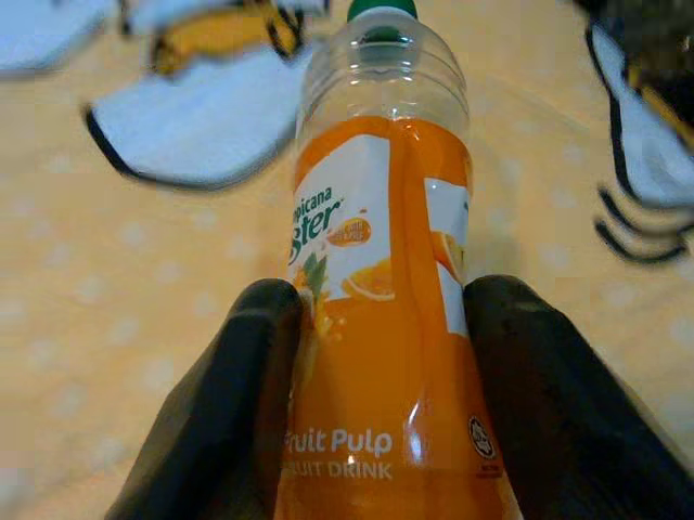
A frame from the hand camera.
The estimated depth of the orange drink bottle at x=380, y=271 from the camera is 9.6 centimetres.
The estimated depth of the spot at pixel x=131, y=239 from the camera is 18.9 centimetres.
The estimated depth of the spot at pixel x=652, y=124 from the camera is 22.0 centimetres.
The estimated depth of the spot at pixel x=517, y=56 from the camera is 25.0 centimetres.
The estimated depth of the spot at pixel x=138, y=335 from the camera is 16.2 centimetres.
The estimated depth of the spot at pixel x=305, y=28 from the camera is 27.4 centimetres.
